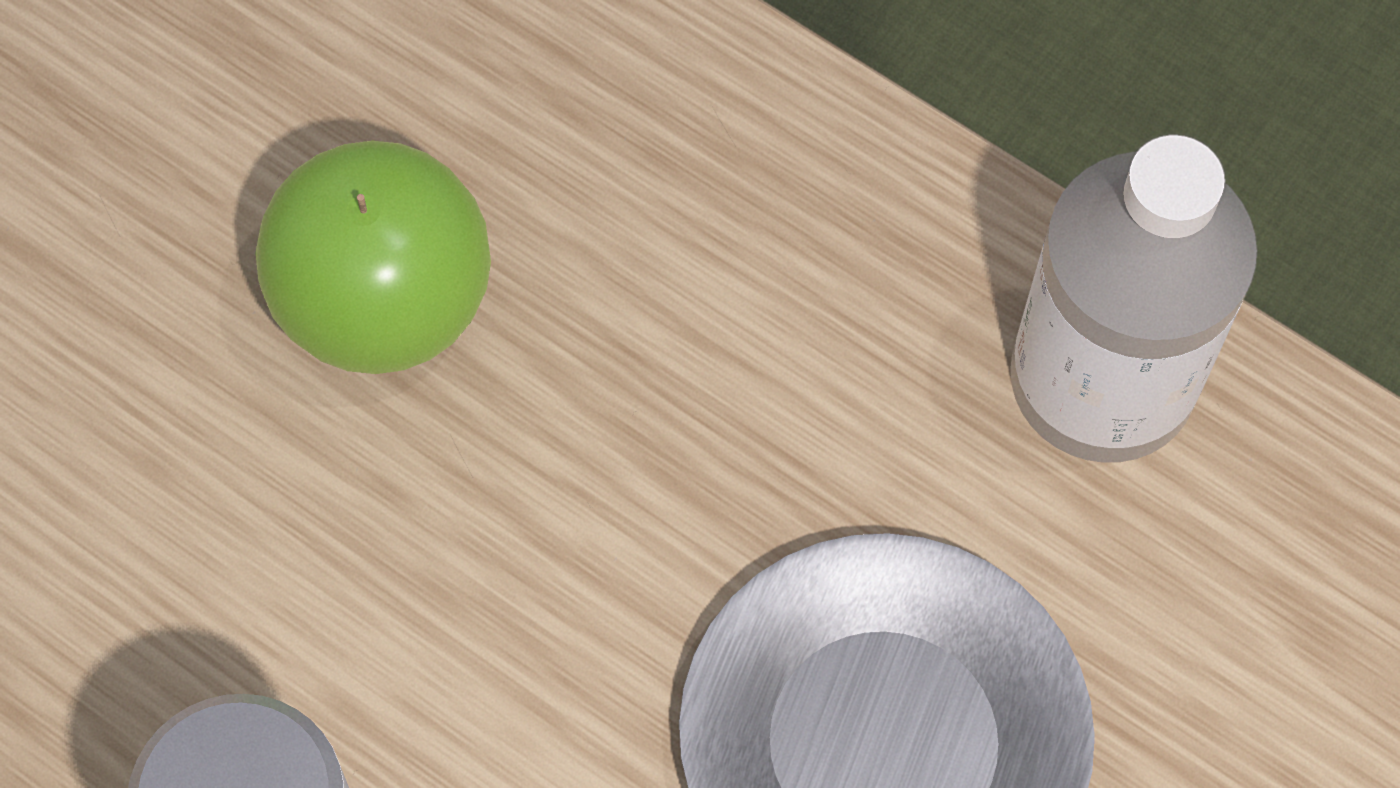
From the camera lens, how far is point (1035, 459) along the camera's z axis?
104.4cm

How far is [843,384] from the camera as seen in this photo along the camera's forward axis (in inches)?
41.52

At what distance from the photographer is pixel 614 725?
3.296 ft

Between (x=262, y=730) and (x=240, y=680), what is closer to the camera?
(x=262, y=730)

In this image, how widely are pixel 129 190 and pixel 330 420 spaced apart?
0.12m

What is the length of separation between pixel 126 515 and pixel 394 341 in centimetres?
12.1

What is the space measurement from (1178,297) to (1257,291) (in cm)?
119.1

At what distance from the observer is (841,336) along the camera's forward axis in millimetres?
1062

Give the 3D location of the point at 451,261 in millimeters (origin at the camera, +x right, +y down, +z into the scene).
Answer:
(-87, -46, 1002)

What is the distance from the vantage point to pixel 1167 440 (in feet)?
3.42

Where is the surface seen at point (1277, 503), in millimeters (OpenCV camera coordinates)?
(209, 40, 1039)

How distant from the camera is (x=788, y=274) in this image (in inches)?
42.18

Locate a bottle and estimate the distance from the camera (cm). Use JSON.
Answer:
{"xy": [1132, 301], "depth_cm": 93.3}

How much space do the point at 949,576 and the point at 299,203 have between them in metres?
0.26

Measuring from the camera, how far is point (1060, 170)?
2.13 m

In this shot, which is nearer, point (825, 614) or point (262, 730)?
point (262, 730)

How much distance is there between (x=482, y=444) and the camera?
1.04m
